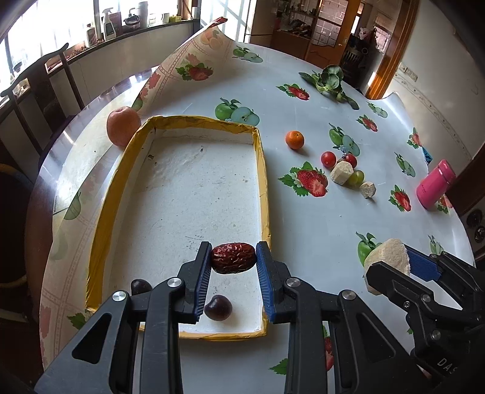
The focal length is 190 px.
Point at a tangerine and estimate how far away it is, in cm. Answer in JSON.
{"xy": [294, 139], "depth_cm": 31.2}
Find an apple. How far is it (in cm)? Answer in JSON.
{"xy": [123, 126], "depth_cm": 26.3}
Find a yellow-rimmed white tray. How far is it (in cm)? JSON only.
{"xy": [262, 170], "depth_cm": 24.7}
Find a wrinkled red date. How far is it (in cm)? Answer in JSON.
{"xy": [232, 258], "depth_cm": 10.8}
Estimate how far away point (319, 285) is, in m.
0.202
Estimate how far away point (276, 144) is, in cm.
33.3
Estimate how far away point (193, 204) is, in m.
0.248
